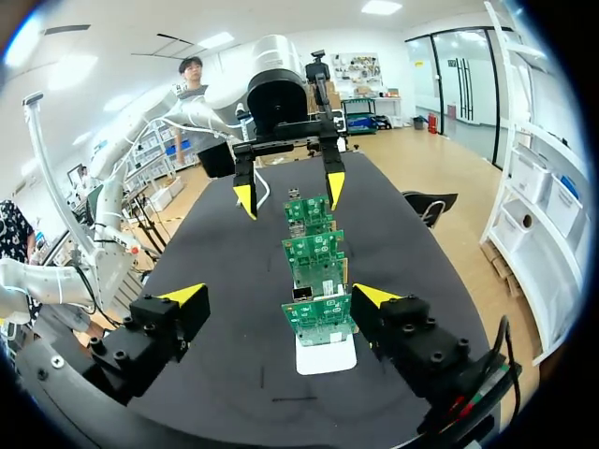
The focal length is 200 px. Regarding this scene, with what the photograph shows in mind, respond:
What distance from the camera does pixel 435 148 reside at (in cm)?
231.8

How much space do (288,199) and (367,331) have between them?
501 millimetres

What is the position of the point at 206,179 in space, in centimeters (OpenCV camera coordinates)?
(-142.5, -69.3, 325.5)

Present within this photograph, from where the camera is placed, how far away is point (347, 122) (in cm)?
317.5

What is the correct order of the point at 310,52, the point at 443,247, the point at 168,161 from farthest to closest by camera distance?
1. the point at 168,161
2. the point at 310,52
3. the point at 443,247

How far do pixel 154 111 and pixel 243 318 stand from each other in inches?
26.29

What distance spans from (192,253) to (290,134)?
0.390 metres

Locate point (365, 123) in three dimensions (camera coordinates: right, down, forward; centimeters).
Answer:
(147.4, -179.2, 320.0)

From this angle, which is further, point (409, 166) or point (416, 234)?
point (409, 166)

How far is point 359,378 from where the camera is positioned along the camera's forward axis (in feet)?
0.580

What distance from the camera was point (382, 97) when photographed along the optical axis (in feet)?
10.097

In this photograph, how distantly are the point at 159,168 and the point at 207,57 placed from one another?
9.630 feet

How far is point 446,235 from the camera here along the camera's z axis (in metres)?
1.128

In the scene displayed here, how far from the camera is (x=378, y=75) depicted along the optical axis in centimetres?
286.5

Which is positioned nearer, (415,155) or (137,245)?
(137,245)

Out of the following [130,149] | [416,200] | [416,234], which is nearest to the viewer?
[416,234]

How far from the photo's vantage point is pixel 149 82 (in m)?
2.820

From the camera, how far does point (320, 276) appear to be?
22.6 cm

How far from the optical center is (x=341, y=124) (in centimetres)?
298.0

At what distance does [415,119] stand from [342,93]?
1670 mm

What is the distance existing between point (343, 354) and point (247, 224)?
38.8 centimetres

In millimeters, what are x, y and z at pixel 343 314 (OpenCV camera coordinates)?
(50, 86, 157)

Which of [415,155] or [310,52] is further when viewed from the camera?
[310,52]
